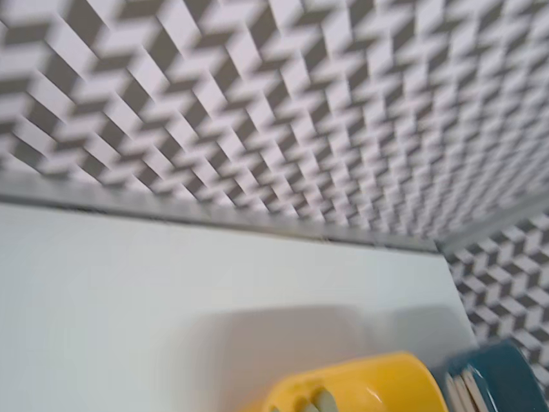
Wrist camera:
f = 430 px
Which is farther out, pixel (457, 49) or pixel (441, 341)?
pixel (441, 341)
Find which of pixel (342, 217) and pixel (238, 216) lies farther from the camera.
pixel (342, 217)
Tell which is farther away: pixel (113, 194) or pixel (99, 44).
pixel (113, 194)
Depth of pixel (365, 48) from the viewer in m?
0.338 m
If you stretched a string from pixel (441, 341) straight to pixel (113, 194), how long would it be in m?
0.496 m
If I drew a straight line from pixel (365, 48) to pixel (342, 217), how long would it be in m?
0.298 m
